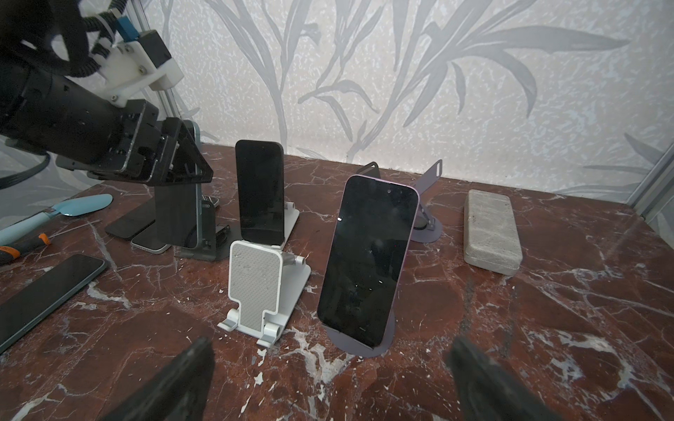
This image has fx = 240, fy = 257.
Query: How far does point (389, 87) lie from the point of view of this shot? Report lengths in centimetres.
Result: 53.9 centimetres
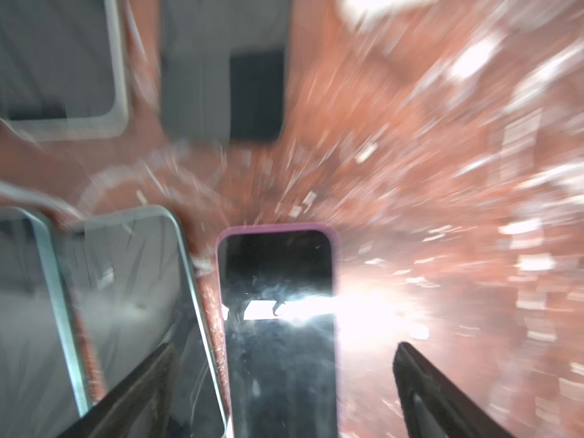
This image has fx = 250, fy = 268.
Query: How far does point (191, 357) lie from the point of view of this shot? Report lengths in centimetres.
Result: 15.7 centimetres
